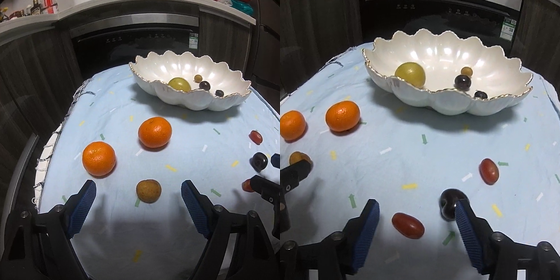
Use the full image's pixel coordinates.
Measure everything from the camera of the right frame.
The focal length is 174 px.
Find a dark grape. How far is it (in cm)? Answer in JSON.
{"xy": [449, 203], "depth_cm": 14.2}
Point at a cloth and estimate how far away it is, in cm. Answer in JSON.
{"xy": [414, 159], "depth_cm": 19.2}
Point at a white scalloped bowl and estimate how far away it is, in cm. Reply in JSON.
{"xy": [442, 100], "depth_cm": 17.8}
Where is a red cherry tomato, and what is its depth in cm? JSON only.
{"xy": [408, 225], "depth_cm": 13.5}
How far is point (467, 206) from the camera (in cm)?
10.5
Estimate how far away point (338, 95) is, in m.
0.260
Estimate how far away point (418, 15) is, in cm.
45.7
